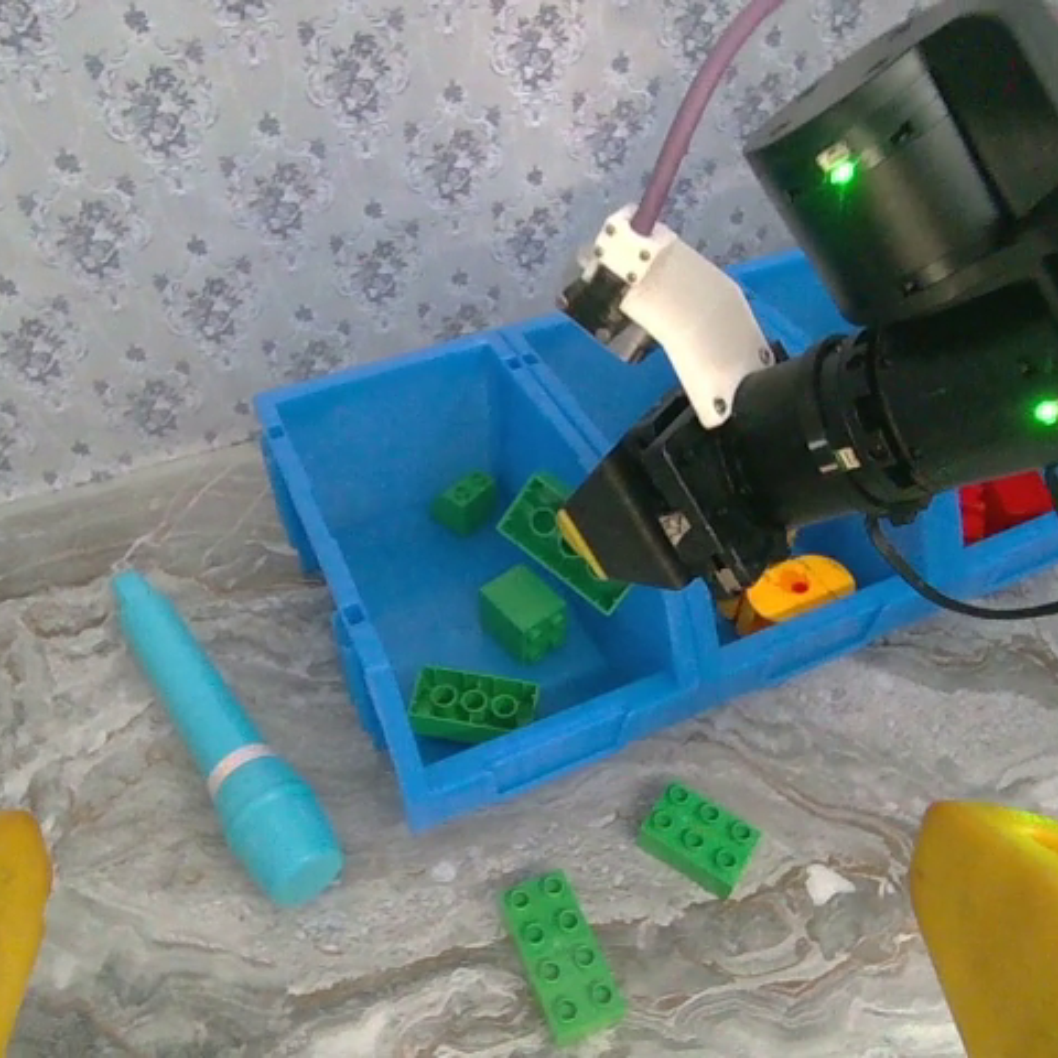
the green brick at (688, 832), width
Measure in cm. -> I'd estimate 4.6cm.
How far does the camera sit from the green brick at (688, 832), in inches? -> 15.7in or so.
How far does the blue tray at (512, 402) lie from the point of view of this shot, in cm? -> 50.5cm, roughly.
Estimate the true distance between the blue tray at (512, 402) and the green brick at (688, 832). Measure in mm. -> Just about 250mm.
